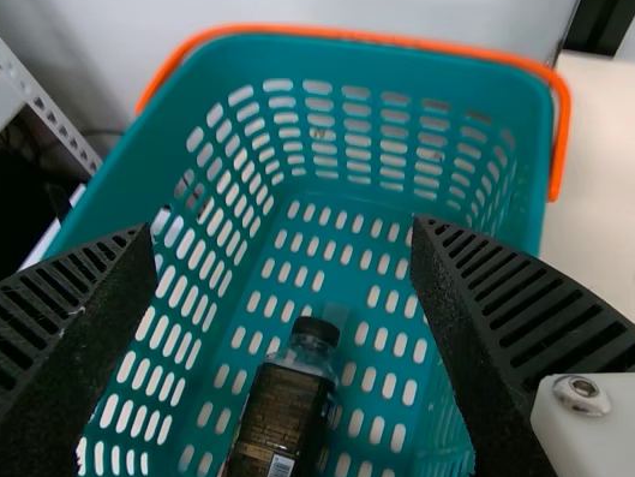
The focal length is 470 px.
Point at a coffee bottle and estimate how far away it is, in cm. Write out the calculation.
Pixel: (275, 435)
Endpoints: (245, 412), (324, 439)
Size in pixels = √((324 − 245)² + (439 − 412)²) = 83 px
Actual size ≈ 6.1 cm
Depth = focal length × actual size ÷ size in pixels = 470 × 6.1 ÷ 83 = 34.5 cm
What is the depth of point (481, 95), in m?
0.32
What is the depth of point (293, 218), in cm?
48.2
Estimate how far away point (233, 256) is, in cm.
43.4
